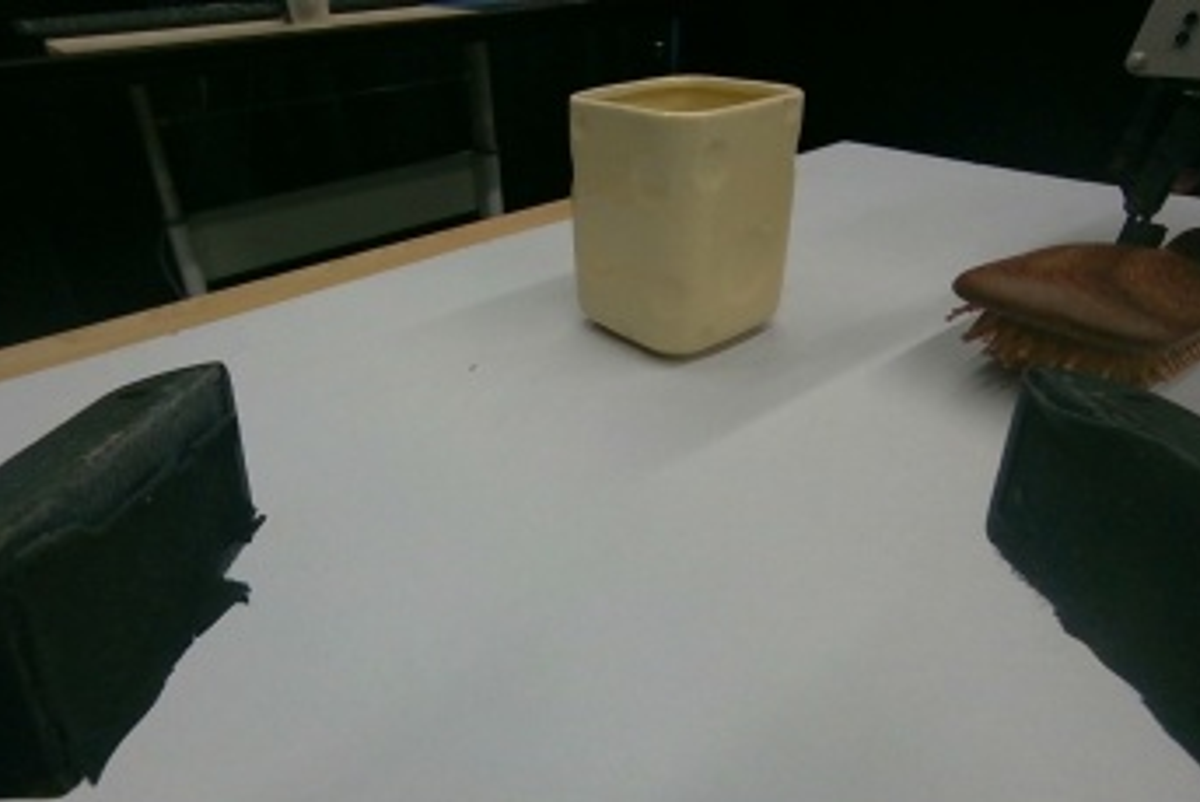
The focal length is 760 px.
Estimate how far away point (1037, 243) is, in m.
0.461
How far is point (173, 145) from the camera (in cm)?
152.7
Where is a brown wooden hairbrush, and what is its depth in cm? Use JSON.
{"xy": [1103, 309], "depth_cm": 28.6}
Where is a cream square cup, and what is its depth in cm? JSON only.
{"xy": [683, 138], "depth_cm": 29.3}
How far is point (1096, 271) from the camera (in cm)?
30.5
